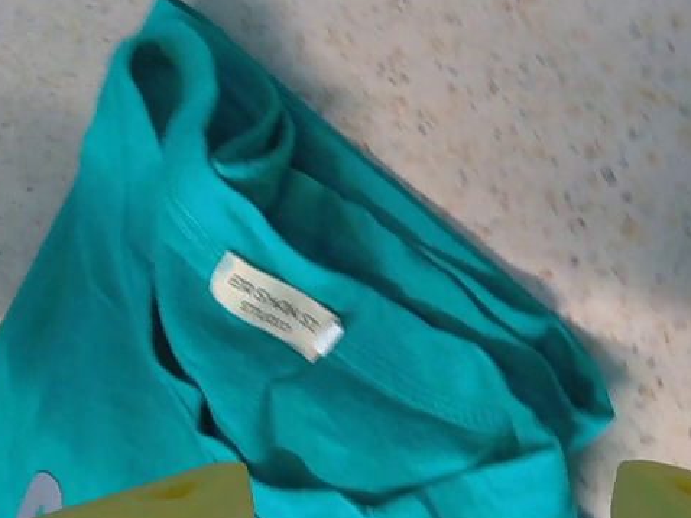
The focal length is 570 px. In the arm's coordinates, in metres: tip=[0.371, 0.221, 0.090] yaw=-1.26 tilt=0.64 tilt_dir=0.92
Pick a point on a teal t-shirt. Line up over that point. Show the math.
Teal t-shirt: at (402, 402)
Going straight down, the gripper lands at: (521, 422)
Error right in the picture ~ -0.035 m
Error up in the picture ~ 0.004 m
Picture right, in the arm's axes = (cos(yaw), sin(yaw)) = (cos(-1.26), sin(-1.26)) = (0.306, -0.952)
Picture up, in the arm's axes = (-sin(yaw), cos(yaw)) = (0.952, 0.306)
Move = error right * picture right + error up * picture up = -0.035 * (0.306, -0.952) + 0.004 * (0.952, 0.306) = (-0.007, 0.035) m
Goal = tip + move = (0.371, 0.221) + (-0.007, 0.035) = (0.364, 0.256) m
Distance to move = sqrt((-0.007)**2 + 0.035**2) = 0.036 m
Lined up before moving (within 0.02 m)? 0.036 >= 0.02, so no
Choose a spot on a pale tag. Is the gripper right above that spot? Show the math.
Pale tag: at (258, 298)
Going straight down, the gripper lands at: (521, 422)
Error right in the picture ~ -0.074 m
Error up in the picture ~ 0.033 m
Picture right, in the arm's axes = (cos(yaw), sin(yaw)) = (cos(-1.26), sin(-1.26)) = (0.306, -0.952)
Picture up, in the arm's axes = (-sin(yaw), cos(yaw)) = (0.952, 0.306)
Move = error right * picture right + error up * picture up = -0.074 * (0.306, -0.952) + 0.033 * (0.952, 0.306) = (0.009, 0.081) m
Goal = tip + move = (0.371, 0.221) + (0.009, 0.081) = (0.380, 0.302) m
Distance to move = sqrt(0.009**2 + 0.081**2) = 0.081 m
Lined up (within 0.02 m)? 0.081 >= 0.02, so no
